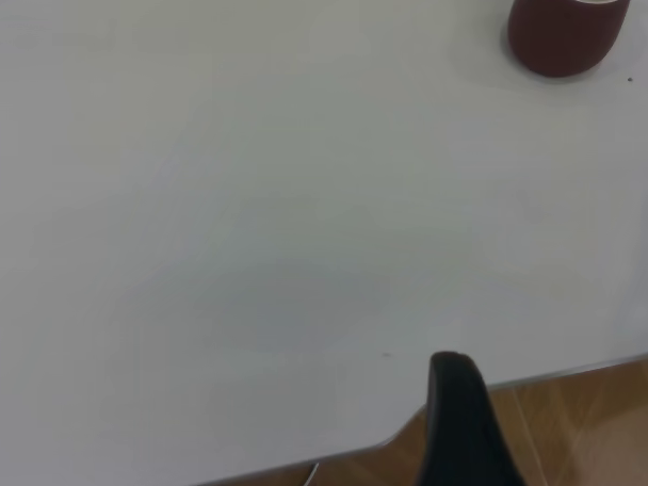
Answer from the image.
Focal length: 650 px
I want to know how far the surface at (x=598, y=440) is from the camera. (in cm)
130.0 centimeters
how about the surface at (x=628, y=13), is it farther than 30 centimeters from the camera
yes
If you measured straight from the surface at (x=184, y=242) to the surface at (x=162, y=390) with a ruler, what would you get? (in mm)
120 millimeters
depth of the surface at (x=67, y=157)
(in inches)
22.2 inches
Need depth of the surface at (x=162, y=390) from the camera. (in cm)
47.6 centimeters
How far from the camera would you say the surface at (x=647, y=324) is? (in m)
0.494 meters
